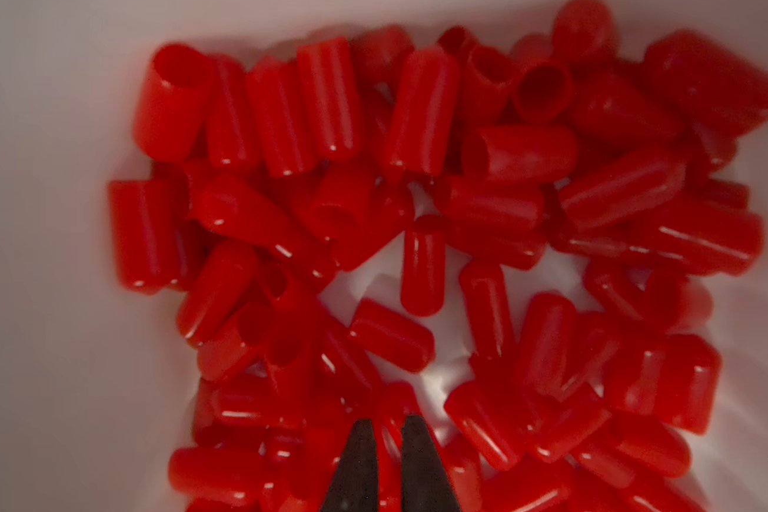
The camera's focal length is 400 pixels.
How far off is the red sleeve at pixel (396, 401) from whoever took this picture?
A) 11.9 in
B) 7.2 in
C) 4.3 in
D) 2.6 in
C)
